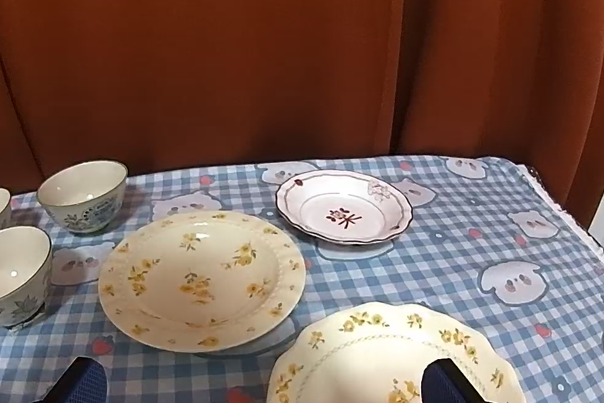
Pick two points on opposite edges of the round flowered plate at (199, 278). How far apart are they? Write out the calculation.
True span ~ 20.0 cm
Edge pixels: (98, 281), (305, 281)
Span in the image = 305 - 98 = 207 px
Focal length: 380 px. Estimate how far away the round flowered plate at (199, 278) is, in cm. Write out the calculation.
Distance = focal length * true span / span in the image = 380 * 20.0 / 207 = 36.7 cm
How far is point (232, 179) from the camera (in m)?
0.578
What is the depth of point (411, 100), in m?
0.587
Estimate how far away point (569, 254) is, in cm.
43.7
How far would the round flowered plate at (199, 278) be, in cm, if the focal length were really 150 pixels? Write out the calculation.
Distance = focal length * true span / span in the image = 150 * 20.0 / 207 = 14.5 cm
